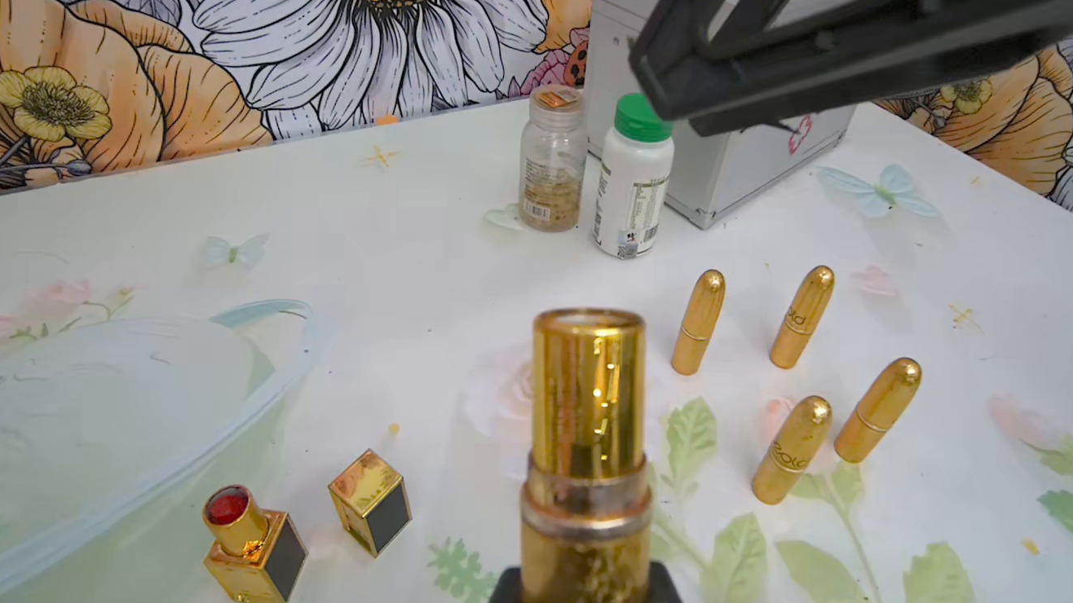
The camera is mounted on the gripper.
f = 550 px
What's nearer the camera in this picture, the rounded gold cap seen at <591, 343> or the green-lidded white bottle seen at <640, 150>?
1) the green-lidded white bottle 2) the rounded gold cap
2
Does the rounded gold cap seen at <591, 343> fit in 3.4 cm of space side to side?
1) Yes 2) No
1
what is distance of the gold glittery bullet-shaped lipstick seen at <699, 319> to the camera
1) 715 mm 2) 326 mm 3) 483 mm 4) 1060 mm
2
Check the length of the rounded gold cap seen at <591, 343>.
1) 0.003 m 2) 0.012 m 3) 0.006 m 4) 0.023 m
4
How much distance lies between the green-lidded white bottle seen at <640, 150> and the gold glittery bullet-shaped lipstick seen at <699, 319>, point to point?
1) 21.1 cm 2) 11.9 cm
2
